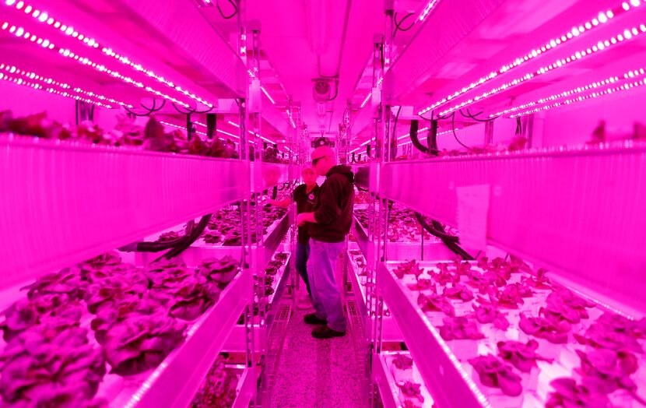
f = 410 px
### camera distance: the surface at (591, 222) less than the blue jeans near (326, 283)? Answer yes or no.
yes

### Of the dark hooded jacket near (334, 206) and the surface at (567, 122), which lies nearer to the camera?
the surface at (567, 122)

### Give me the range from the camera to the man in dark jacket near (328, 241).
3.84 meters

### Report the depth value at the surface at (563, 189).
1.18 meters

